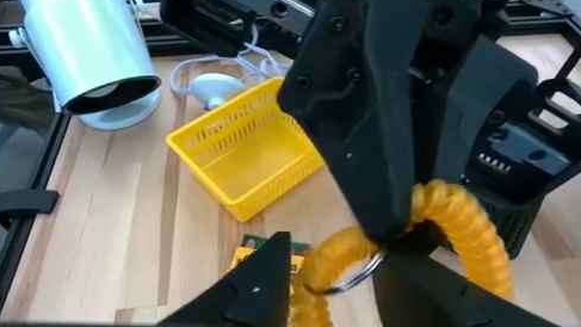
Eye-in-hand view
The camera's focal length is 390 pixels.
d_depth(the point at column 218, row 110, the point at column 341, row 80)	27 centimeters
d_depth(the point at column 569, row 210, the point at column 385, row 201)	31 centimeters
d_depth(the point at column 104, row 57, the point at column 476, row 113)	27 centimeters
